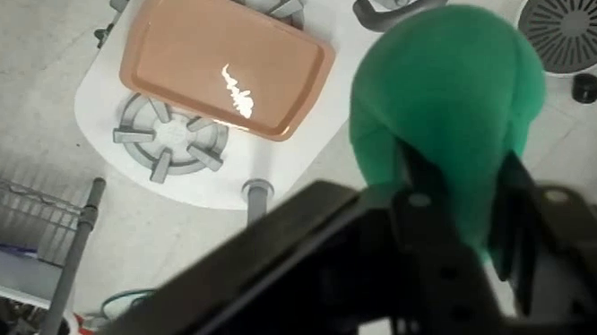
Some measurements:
Compute the depth of the pink tray at pixel [224, 53] in camera coordinates. No need to be exact.
737 mm

Please compare the surface at [74, 144] and the surface at [409, 80] and say which is nearer to the camera.
The surface at [409, 80]

Which is farther out, the green plush toy at pixel [449, 75] or the surface at [540, 278]?
The green plush toy at pixel [449, 75]

Farther one, the surface at [445, 223] or the surface at [131, 230]?
The surface at [131, 230]

Between the green plush toy at pixel [449, 75] and the pink tray at pixel [224, 53], what's the distance? No need to be exact.
612 mm

How far is the surface at [540, 278] located from the surface at [445, 223]? No need to be exact.
20 mm

The surface at [108, 212] from the surface at [409, 80], distance? No need to be exact.
1394 mm

How much is the distance from the surface at [98, 231] to the surface at [131, 230]? No need to be exact.
72 mm

